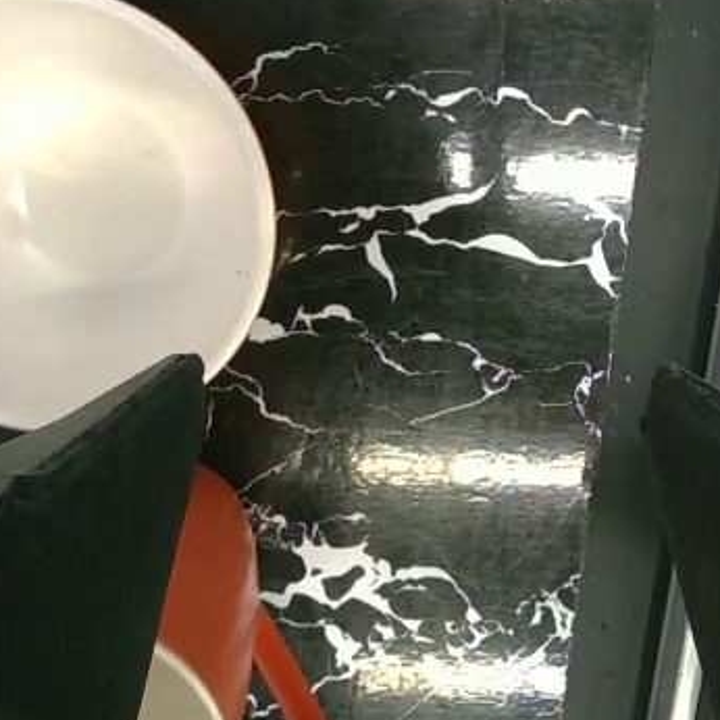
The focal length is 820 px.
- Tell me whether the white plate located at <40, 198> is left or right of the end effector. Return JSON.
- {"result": "left"}
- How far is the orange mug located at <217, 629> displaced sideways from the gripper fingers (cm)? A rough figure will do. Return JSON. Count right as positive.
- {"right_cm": -5}
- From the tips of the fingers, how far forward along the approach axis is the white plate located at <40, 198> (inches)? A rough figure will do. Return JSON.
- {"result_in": 4}
